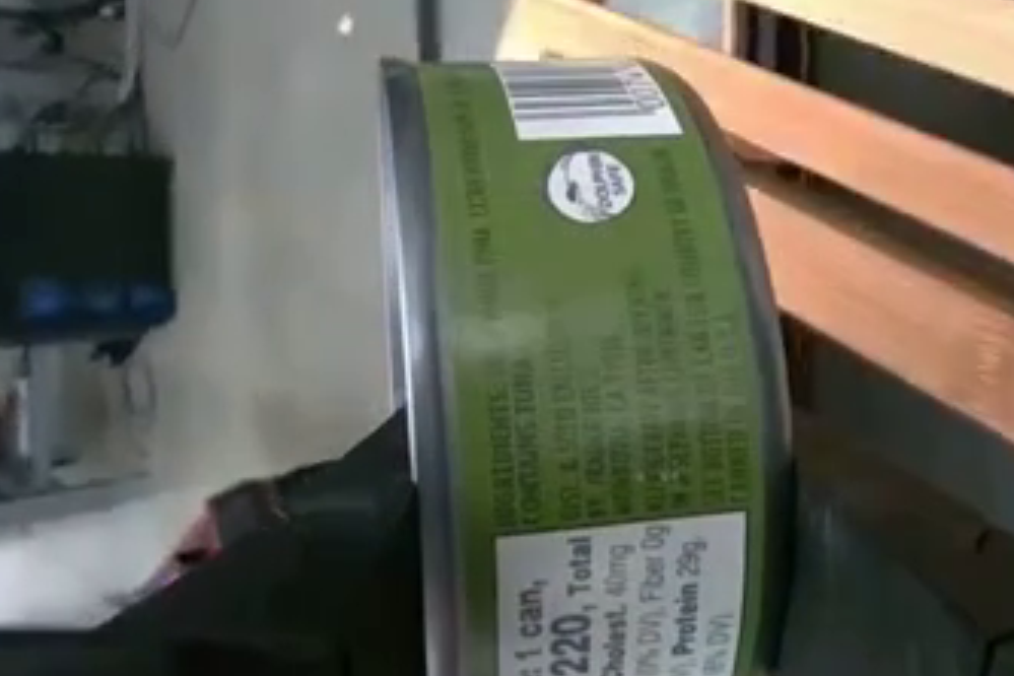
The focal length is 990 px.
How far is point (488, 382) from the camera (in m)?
0.08
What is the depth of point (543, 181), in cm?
9.2
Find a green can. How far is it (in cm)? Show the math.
Pixel: (586, 315)
Edge pixels: (412, 427), (783, 397)
Span in the image = sqrt((783 - 412)**2 + (427 - 397)**2) = 372 px
True span ~ 3.3 cm
Depth = focal length * true span / span in the image = 990 * 3.3 / 372 = 8.8 cm
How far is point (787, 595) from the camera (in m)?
0.09
